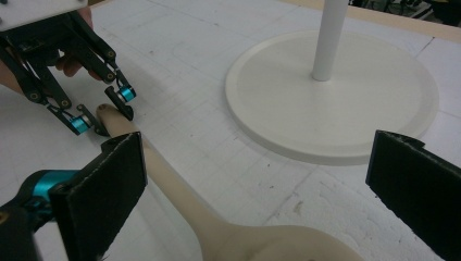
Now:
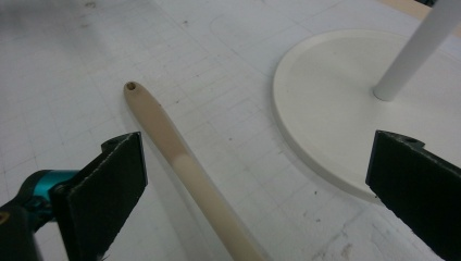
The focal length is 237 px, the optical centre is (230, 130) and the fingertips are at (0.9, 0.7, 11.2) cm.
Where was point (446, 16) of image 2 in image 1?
[336, 2]
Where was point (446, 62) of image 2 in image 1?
[363, 41]
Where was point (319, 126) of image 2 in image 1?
[267, 111]
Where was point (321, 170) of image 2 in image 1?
[272, 146]
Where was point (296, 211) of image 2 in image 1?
[252, 183]
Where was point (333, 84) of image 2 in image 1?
[277, 76]
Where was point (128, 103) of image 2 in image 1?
[100, 121]
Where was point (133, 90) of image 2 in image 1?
[103, 110]
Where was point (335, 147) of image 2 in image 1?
[282, 125]
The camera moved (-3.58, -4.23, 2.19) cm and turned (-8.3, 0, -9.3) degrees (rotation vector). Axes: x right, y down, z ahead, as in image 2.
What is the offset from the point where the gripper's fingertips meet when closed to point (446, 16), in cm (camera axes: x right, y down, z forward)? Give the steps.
In image 1: (336, 2)
Lens distortion: small
With the camera's turn undone = (336, 2) rotated by (8.3, 0, 9.3) degrees = (370, -25)
Shift in x = 370 - 446 = -76 px
Pixels from centre = 370 - 230 = 140 px
Depth = (focal length * move right - pixels from centre * move ahead) / shift = (237 * (-3.58) - 140 * 2.19) / (-76) = (-848.46 - 306.6) / (-76) = -1155.06 / (-76) = 15.2 cm
Right of the camera = (x - centre x) * depth / focal length = (446 - 230) * 15.2 / 237 = 13.9 cm
Down from the camera = (y - centre y) * depth / focal length = (16 - 130) * 15.2 / 237 = -7.3 cm
Offset = (right, down, depth) - fingertips = (13.9, -7.3, 15.2) - (0.9, 0.7, 11.2) = (13.0, -8.0, 4.0) cm
If I closed now, would that point be between the fingertips? no
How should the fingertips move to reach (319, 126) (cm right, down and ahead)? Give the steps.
In image 1: (267, 111)
Lens distortion: small
With the camera's turn undone = (267, 111) rotated by (8.3, 0, 9.3) degrees = (273, 82)
Shift in x = 273 - 319 = -46 px
Pixels from centre = 273 - 230 = 43 px
Depth = (focal length * move right - pixels from centre * move ahead) / shift = (237 * (-3.58) - 43 * 2.19) / (-46) = (-848.46 - 94.17) / (-46) = -942.63 / (-46) = 20.5 cm
Right of the camera = (x - centre x) * depth / focal length = (319 - 230) * 20.5 / 237 = 7.7 cm
Down from the camera = (y - centre y) * depth / focal length = (126 - 130) * 20.5 / 237 = -0.3 cm
Offset = (right, down, depth) - fingertips = (7.7, -0.3, 20.5) - (0.9, 0.7, 11.2) = (6.8, -1.0, 9.3) cm
If I closed now, would that point be between the fingertips? no
